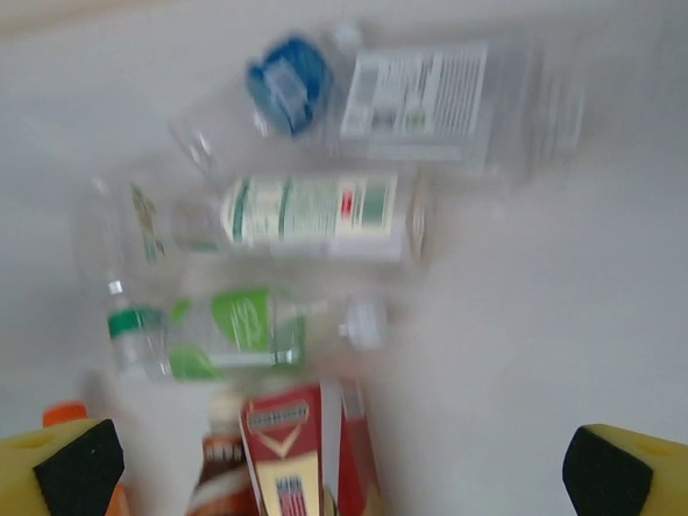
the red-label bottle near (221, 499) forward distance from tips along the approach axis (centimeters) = 11.4
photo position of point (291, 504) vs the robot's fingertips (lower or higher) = lower
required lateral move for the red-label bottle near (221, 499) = left
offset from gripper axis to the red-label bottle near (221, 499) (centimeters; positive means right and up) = -7.0, -16.7
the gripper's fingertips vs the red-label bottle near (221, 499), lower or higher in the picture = higher
